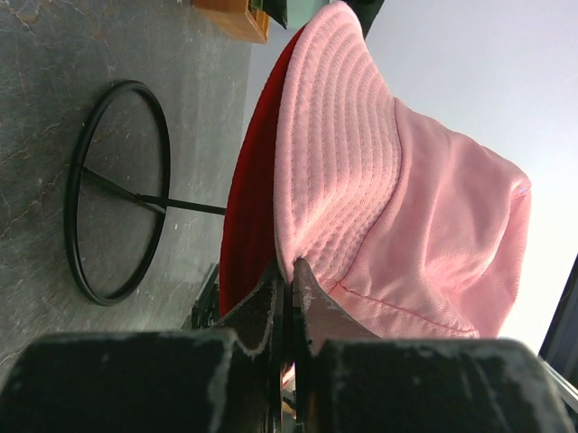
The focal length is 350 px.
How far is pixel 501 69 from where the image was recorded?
79.5 centimetres

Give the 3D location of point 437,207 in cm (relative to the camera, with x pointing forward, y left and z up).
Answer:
(24.2, -9.8, 0.6)

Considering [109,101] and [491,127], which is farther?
[491,127]

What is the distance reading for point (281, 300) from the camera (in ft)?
0.318

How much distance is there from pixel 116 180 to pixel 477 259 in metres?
0.241

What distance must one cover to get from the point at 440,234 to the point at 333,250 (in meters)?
0.091

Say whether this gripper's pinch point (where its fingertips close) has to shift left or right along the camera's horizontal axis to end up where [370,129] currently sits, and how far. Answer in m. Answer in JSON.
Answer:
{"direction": "right", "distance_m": 0.049}

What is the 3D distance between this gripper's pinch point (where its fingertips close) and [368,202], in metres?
0.082

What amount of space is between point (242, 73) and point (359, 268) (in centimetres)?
56.9

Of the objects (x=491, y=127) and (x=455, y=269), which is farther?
(x=491, y=127)

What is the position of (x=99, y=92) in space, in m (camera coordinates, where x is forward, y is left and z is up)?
(0.180, 0.100, 0.064)

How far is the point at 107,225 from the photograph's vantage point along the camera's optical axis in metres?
0.210

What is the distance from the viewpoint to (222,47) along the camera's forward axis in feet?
1.510

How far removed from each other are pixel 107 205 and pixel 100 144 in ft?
0.121

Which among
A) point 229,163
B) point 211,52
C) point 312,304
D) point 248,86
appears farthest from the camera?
point 248,86

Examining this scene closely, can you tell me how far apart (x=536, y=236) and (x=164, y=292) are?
0.966m

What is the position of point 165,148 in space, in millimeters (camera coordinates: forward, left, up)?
(288, 106, 55)

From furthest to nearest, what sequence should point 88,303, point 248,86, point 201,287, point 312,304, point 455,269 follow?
1. point 248,86
2. point 201,287
3. point 455,269
4. point 88,303
5. point 312,304

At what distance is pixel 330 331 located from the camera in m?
0.074

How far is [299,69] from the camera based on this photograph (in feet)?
0.533

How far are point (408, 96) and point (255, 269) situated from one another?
78.5 cm

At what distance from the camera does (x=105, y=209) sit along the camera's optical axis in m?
0.204

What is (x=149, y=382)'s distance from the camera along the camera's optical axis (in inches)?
1.23

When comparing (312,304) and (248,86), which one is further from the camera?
(248,86)

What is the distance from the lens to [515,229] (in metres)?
0.257

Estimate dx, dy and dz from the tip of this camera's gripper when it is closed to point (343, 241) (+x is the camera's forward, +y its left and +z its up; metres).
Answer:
(0.051, -0.030, 0.005)

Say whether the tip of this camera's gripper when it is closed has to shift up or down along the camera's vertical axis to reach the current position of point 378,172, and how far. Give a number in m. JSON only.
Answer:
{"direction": "up", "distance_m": 0.045}
